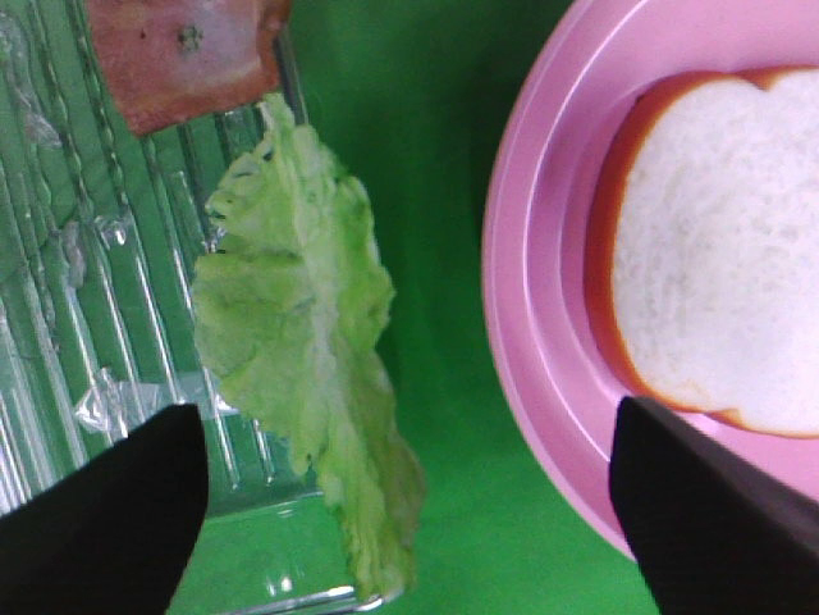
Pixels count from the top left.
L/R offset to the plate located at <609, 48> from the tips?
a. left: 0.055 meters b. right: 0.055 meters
b
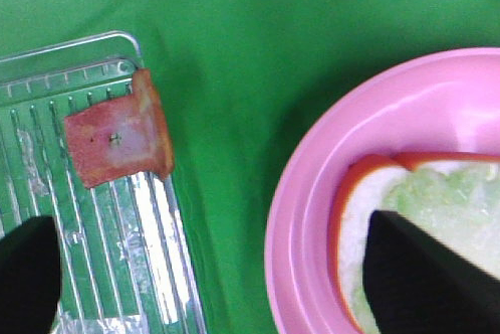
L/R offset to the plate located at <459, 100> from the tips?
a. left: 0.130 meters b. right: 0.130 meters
b
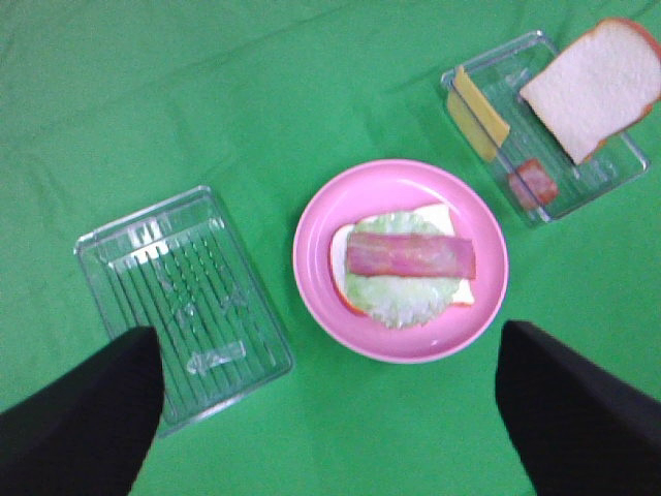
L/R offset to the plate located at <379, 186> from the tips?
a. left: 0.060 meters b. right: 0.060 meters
b
